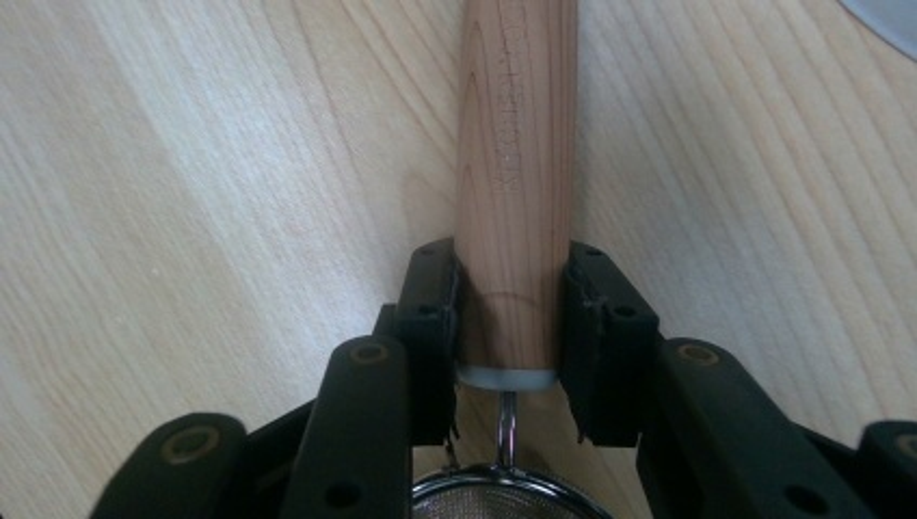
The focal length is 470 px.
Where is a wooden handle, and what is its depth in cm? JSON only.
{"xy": [517, 132], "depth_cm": 8.2}
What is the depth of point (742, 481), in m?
0.049
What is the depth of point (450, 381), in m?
0.077
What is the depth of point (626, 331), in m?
0.072
